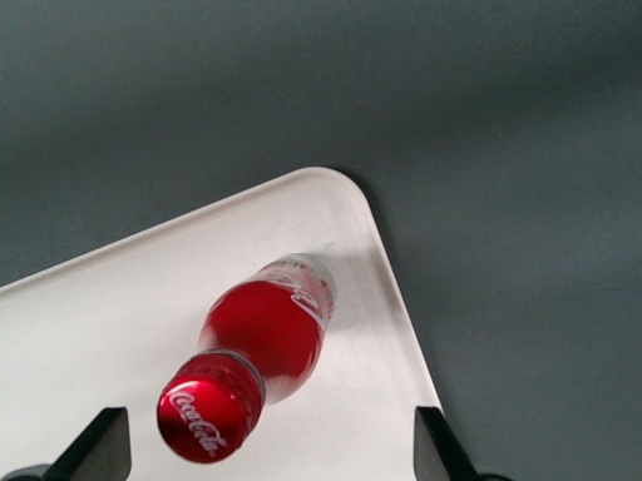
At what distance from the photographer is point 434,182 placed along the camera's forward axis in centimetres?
30.1

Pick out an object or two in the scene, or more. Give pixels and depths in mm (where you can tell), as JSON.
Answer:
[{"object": "bottle", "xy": [255, 351]}, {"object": "tray", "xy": [42, 365], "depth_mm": 324}]

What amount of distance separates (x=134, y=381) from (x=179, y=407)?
0.674ft

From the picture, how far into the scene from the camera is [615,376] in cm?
30.2

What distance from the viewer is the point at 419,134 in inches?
11.80

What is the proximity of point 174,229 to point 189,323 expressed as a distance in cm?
6.3

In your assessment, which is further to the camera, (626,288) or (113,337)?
(113,337)

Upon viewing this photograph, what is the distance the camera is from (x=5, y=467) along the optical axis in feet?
1.084

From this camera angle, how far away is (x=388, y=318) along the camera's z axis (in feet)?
1.009

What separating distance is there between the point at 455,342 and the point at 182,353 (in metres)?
0.178

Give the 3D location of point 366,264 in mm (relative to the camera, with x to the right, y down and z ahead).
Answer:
(28, 16, 306)

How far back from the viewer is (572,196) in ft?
0.973

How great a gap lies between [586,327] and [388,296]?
122 millimetres

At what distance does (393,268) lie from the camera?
30.6cm

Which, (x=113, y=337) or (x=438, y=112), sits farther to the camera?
(x=113, y=337)

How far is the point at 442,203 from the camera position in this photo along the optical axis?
0.302 metres

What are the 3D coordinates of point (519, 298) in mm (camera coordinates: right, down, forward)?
(122, 36, 303)
